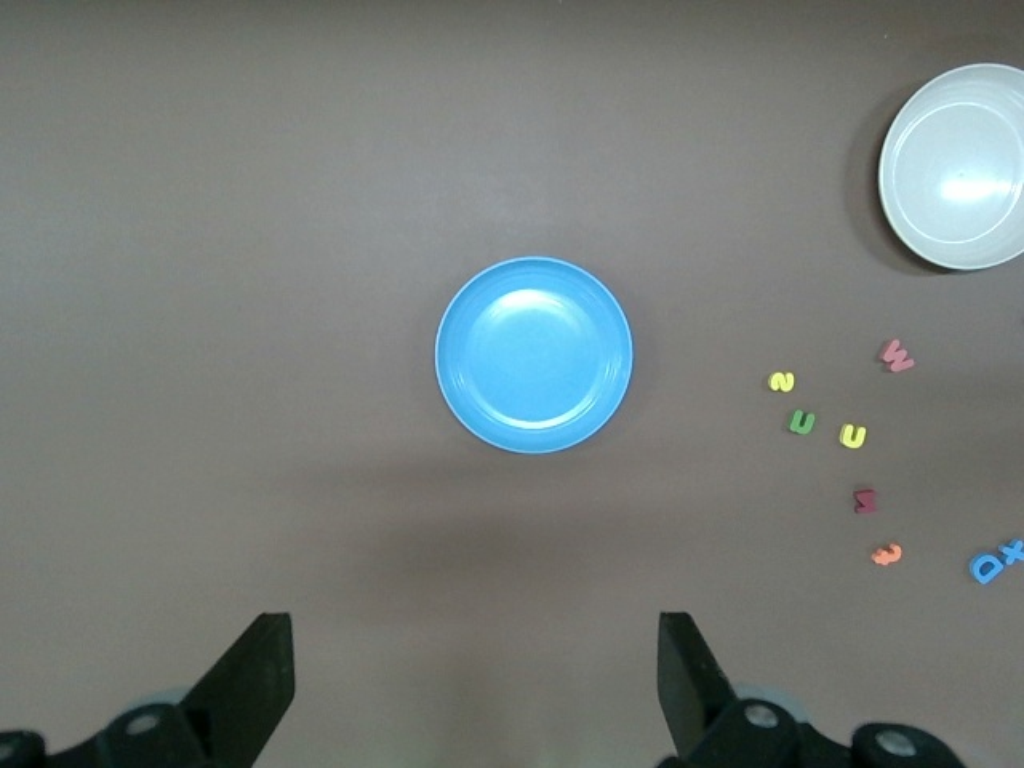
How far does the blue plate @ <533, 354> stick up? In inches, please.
0.8 inches

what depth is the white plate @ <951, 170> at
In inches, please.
24.7 inches

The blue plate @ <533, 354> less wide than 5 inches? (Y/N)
N

